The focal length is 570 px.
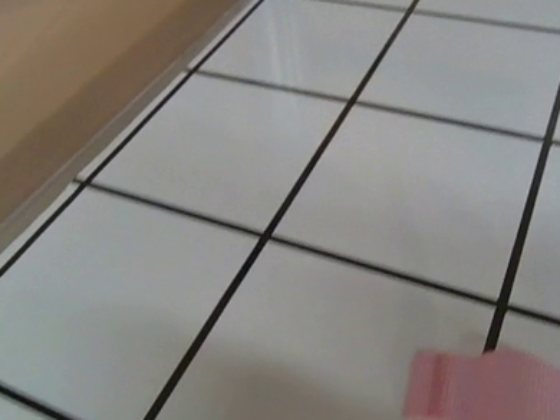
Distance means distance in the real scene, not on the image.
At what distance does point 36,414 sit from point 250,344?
0.078 metres

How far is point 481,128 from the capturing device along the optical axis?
0.904ft

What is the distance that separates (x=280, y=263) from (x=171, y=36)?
257 millimetres

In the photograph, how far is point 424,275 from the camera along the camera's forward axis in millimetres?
219

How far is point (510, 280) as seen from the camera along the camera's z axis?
0.696 feet

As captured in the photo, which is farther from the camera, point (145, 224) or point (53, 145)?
point (53, 145)

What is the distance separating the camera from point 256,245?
241mm

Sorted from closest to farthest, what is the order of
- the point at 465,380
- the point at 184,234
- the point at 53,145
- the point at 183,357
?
the point at 465,380 < the point at 183,357 < the point at 184,234 < the point at 53,145

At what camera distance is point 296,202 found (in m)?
0.256

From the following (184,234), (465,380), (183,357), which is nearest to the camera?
(465,380)

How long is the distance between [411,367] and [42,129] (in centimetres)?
25.7

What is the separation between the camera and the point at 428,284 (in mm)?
216

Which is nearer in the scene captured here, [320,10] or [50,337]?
[50,337]

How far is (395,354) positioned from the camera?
0.197m

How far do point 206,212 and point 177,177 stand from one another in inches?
1.18

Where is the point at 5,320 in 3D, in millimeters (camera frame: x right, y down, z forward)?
(-110, 44, 230)

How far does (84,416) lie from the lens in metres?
0.196

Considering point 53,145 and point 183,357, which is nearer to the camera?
point 183,357

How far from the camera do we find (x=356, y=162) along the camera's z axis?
0.883 ft

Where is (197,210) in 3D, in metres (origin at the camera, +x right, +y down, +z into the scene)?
(-0.037, 0.000, 0.261)

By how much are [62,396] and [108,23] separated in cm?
25.3

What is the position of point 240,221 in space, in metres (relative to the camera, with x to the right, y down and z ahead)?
(-0.017, 0.005, 0.252)
